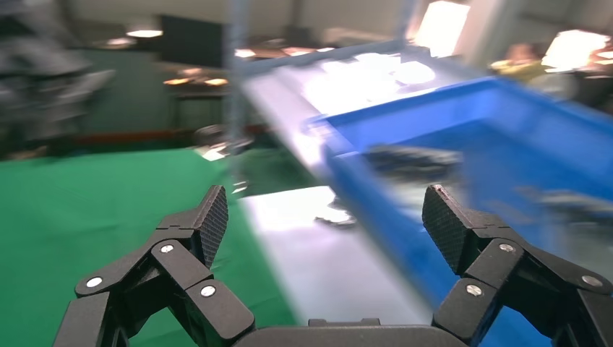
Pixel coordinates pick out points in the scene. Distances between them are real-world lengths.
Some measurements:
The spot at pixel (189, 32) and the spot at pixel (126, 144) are 0.90m apart.
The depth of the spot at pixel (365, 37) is 2.86m.
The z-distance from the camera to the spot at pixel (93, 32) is 1.98m.
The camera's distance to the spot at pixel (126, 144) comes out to 2.24m.
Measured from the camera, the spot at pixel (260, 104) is 0.68m away.
